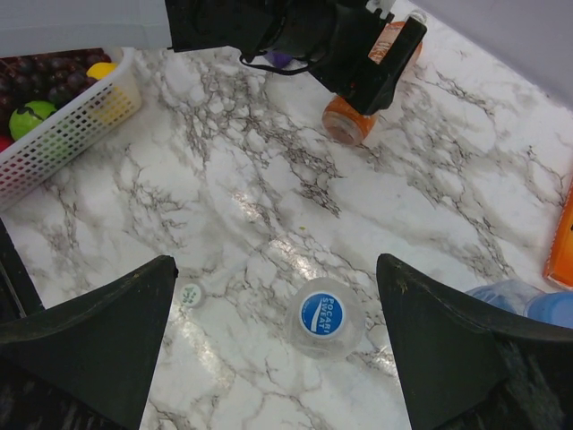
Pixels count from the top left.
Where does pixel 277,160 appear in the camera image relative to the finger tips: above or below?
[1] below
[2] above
2
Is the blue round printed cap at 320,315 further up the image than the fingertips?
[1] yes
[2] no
2
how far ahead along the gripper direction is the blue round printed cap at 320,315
0.9 cm.
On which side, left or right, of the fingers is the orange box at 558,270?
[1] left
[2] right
2
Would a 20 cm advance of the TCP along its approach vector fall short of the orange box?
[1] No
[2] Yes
1
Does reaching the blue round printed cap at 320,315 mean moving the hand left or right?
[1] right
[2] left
1
